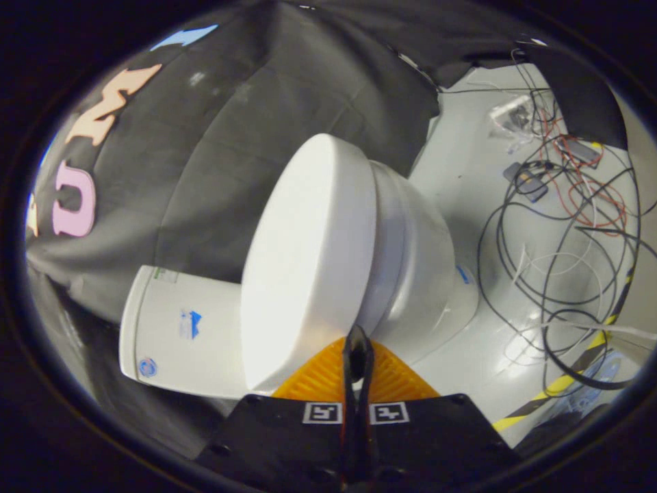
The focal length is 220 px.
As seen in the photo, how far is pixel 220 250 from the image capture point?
66.8cm

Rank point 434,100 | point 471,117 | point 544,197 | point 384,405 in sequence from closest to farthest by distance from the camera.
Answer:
1. point 384,405
2. point 544,197
3. point 471,117
4. point 434,100

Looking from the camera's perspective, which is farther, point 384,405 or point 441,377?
point 441,377

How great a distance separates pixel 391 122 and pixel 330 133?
22.4 centimetres

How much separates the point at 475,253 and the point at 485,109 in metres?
0.625

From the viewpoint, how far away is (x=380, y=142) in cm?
67.1

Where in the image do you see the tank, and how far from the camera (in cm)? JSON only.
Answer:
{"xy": [190, 329], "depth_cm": 37.9}

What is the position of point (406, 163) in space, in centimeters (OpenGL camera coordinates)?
(27.3, 34.7, -72.7)

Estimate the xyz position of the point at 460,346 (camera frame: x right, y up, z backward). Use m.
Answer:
(0.256, -0.228, -0.346)

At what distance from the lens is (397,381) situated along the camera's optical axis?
8.1 cm

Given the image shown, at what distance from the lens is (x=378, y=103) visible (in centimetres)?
60.1

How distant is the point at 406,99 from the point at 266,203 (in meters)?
0.655

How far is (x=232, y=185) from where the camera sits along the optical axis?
0.604 m

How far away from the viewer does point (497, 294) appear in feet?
1.079

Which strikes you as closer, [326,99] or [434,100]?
[326,99]

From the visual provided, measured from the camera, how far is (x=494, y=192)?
0.409 metres

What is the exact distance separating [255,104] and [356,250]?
66.7 centimetres

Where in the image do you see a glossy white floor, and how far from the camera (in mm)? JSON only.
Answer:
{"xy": [464, 171], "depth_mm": 514}

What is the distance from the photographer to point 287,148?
0.610 meters
